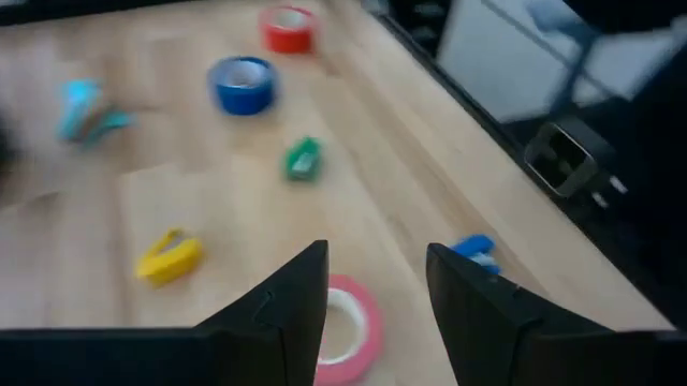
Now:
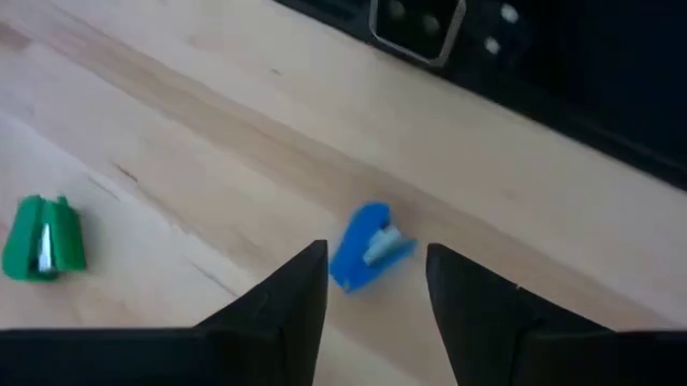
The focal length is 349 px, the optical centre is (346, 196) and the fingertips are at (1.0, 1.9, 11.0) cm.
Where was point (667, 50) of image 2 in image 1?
out of view
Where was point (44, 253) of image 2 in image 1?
[301, 164]
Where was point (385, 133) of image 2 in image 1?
[506, 211]
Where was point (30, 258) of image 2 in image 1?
[294, 162]
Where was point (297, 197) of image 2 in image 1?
[436, 212]
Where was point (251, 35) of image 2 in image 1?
[452, 127]
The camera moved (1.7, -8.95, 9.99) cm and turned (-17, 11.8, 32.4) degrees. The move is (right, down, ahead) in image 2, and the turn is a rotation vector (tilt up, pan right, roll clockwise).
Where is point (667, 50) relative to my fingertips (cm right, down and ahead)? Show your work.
Match in image 1: out of view, so can't triangulate
Depth ≈ 18.0 cm
Right of the camera ≈ 16.7 cm
Down from the camera ≈ -7.6 cm
Offset = (right, down, depth) - fingertips = (16.7, -7.6, 18.0) - (1.0, 1.9, 11.0) = (15.7, -9.5, 7.0) cm
If I closed now, would that point be between the fingertips? no
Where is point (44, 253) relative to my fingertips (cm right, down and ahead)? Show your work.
Match in image 1: (301, 164)
Lens distortion: small
Without the rotation = (301, 164) rotated by (17, -11.8, -32.4) degrees = (180, 110)
Parallax in y = 110 - 253 = -143 px
Pixels from centre = 110 - 196 = -86 px
Depth = (focal length · move down - pixels from centre · move ahead) / parallax = (349 · (-8.95) - (-86) · 9.99) / (-143) = (-3123.55 - (-859.14)) / (-143) = -2264.41 / (-143) = 15.8 cm
Right of the camera ≈ -13.9 cm
Down from the camera ≈ 2.6 cm
Offset = (right, down, depth) - fingertips = (-13.9, 2.6, 15.8) - (1.0, 1.9, 11.0) = (-14.9, 0.7, 4.8) cm
If I closed now, would that point be between the fingertips? no
